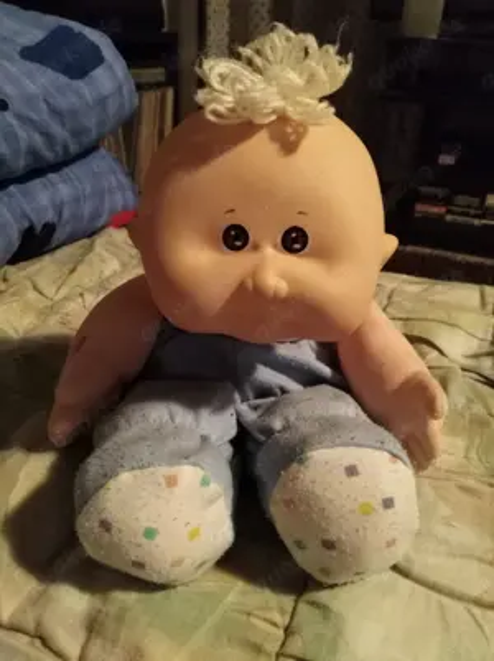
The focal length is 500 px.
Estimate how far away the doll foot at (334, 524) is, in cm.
26.4
